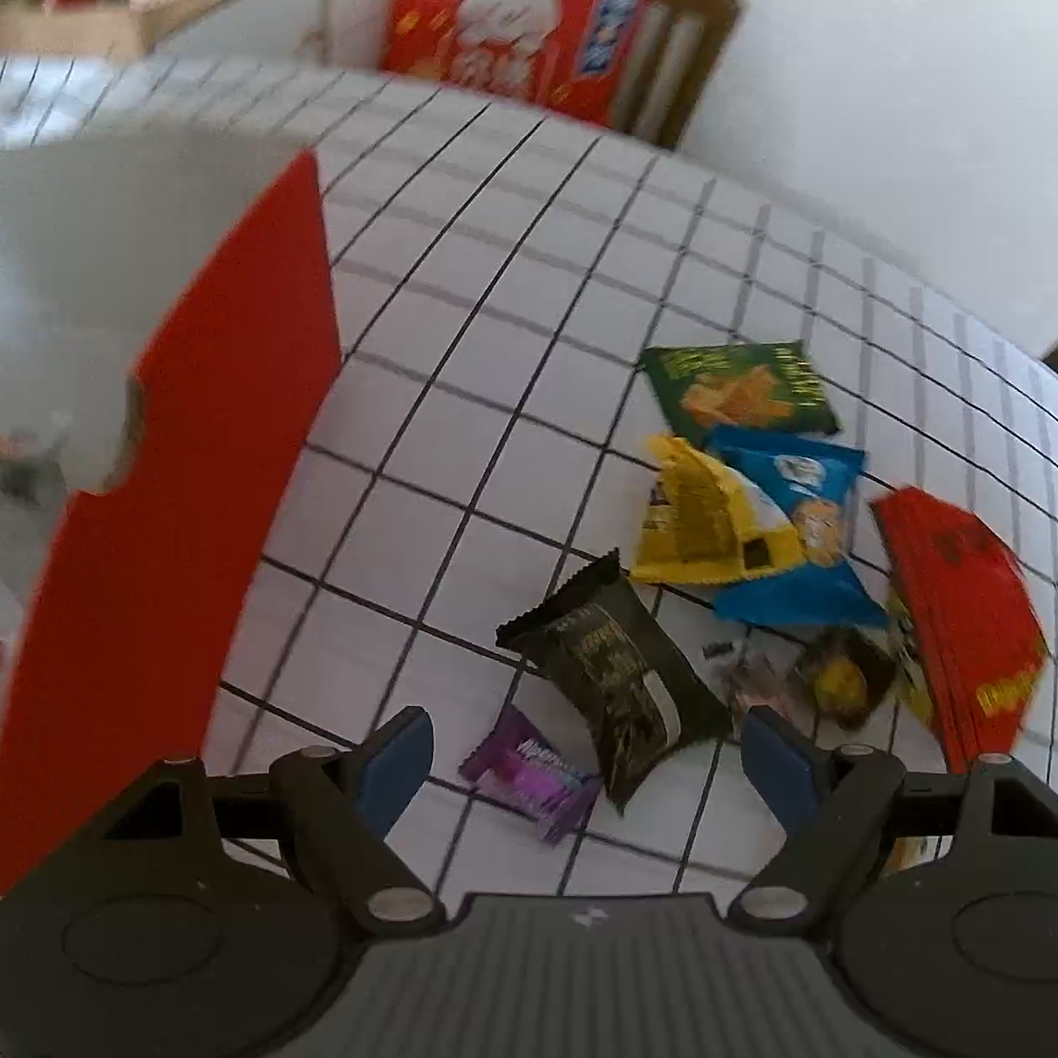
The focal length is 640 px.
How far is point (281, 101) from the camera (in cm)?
29.6
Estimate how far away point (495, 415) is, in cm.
24.4
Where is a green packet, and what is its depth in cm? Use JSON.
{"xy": [719, 384], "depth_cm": 26.0}
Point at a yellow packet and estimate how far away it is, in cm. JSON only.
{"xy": [710, 526], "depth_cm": 21.3}
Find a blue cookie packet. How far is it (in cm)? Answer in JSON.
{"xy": [808, 480], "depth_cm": 22.1}
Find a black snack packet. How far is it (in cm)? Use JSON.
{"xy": [592, 637], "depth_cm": 19.0}
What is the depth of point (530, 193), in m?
0.30
